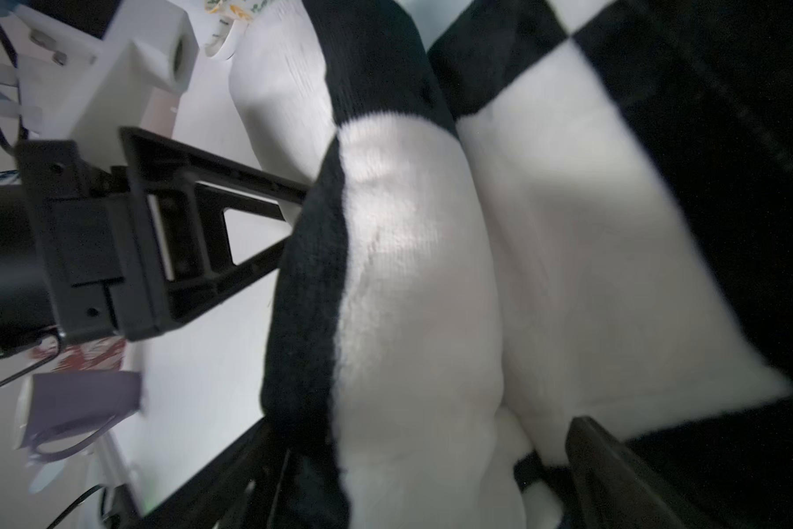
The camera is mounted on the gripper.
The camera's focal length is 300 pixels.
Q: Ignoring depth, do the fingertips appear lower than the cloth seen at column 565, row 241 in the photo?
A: Yes
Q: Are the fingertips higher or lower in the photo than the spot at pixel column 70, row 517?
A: Higher
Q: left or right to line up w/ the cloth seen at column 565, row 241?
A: Right
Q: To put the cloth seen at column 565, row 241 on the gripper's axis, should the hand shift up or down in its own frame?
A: Up
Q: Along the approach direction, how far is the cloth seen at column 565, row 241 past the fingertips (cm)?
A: 5.6 centimeters
